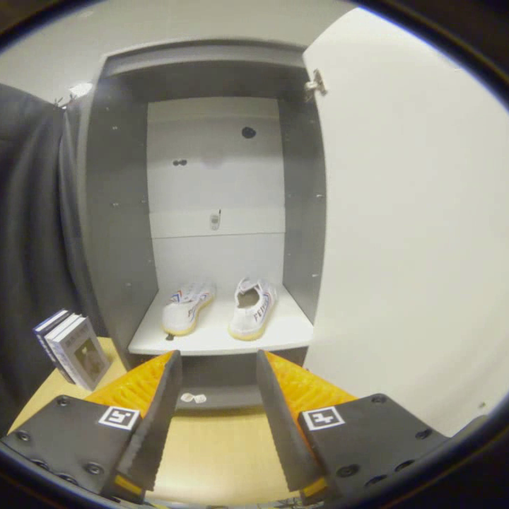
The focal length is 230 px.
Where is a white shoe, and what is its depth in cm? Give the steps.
Position in the image: (255, 292)
Edge pixels: (236, 306), (269, 312)
Span in the image = √((269 - 236)² + (312 - 306)²) = 34 px
True span ≈ 6.4 cm
Distance = focal length × true span / span in the image = 230 × 6.4 / 34 = 43.3 cm
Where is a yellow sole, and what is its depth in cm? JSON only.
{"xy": [177, 333], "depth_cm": 38.4}
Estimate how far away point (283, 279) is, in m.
0.62
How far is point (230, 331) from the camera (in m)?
0.39
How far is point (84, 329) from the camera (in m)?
0.55
